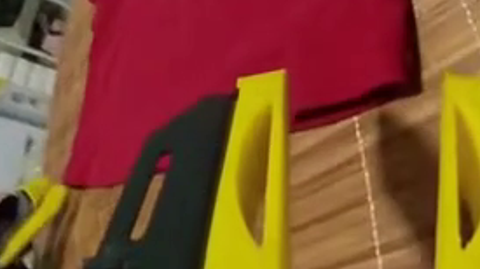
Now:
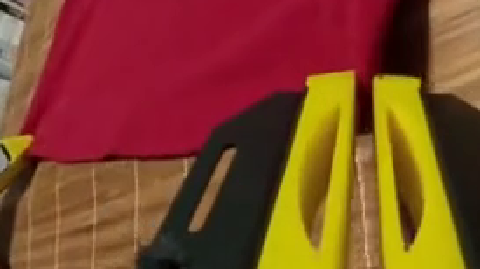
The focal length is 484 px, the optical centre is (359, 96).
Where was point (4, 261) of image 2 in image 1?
out of view
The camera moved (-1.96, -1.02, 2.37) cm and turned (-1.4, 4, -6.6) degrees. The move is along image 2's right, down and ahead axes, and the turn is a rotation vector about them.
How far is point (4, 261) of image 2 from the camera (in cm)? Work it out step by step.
In image 1: out of view, so can't triangulate
Depth by eye ≈ 48.5 cm
